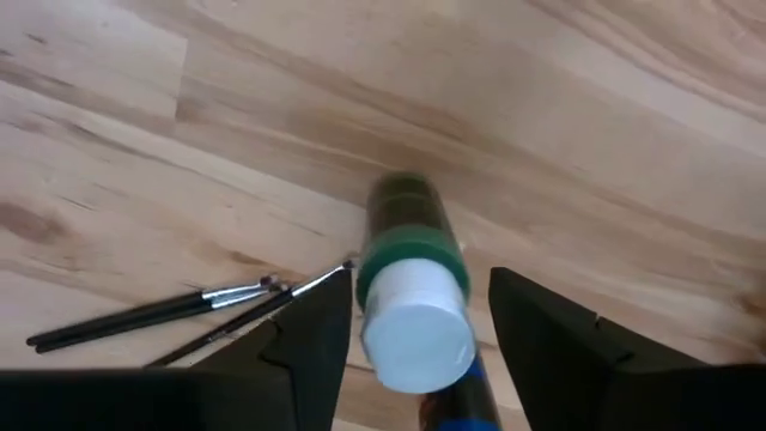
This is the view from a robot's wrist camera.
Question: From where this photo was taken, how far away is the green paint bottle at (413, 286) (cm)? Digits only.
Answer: 9.3

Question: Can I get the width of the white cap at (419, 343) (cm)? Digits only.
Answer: 2.5

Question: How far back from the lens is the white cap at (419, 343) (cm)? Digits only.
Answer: 9.1

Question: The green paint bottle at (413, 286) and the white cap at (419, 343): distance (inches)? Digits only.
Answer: 0.5

